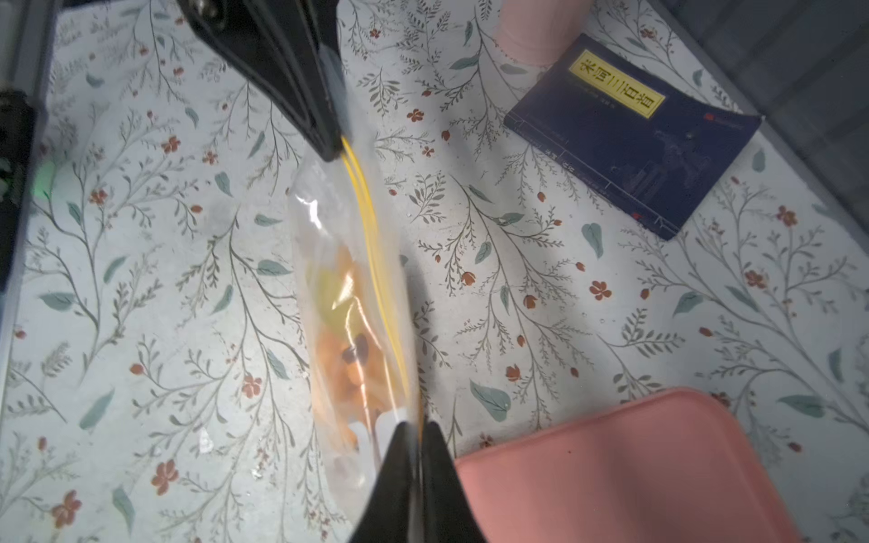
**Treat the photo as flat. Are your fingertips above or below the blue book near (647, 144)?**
below

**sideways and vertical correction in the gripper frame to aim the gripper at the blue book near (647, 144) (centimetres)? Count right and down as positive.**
(20.5, -5.7)

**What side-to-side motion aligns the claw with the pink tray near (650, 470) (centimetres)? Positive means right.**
15.4

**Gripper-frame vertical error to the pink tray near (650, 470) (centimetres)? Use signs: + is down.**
11.9

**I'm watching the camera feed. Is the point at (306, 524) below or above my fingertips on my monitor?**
below

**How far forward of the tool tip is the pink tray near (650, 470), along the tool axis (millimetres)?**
65

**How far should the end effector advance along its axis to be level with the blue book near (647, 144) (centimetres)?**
23.5

